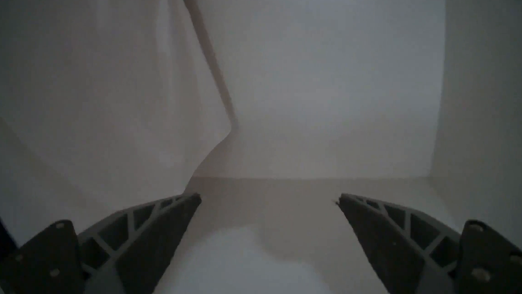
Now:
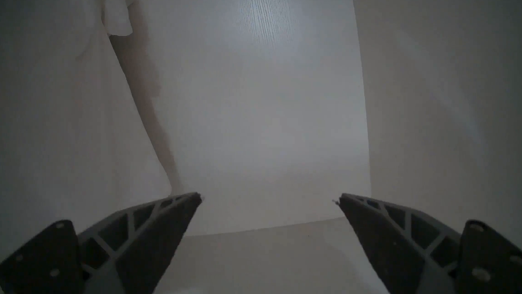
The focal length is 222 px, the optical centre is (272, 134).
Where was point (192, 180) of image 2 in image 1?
[248, 122]
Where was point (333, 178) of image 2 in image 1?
[396, 135]
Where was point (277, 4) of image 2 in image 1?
out of view
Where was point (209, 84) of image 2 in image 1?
[275, 24]
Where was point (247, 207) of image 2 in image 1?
[301, 156]
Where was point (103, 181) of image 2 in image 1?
[168, 118]
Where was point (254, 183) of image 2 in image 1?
[311, 132]
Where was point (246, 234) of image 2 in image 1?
[297, 181]
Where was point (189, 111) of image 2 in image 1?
[251, 52]
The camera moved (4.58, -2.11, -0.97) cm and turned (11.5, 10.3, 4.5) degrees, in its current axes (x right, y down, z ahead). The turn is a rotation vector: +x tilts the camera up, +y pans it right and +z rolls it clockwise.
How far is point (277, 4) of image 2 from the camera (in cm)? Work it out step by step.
In image 1: out of view, so can't triangulate
Estimated depth ≈ 44.2 cm
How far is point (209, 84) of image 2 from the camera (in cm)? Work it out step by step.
In image 1: (275, 24)
Lens distortion: small
With the camera's turn undone = (275, 24) rotated by (-11.5, -10.3, -4.5) degrees = (229, 75)
Parallax in x = 229 - 209 = 20 px
Pixels from centre = 229 - 272 = -43 px
Depth = (focal length × move right - pixels from centre × move ahead) / parallax = (222 × 4.58 - (-43) × (-0.97)) / 20 = (1016.76 - 41.71) / 20 = 975.05 / 20 = 48.8 cm
